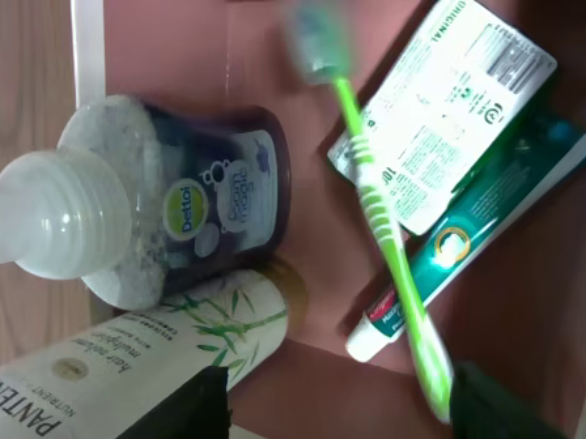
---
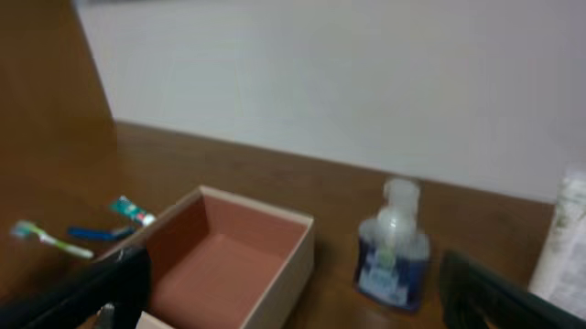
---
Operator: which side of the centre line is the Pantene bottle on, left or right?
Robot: right
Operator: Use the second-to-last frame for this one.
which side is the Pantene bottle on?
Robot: left
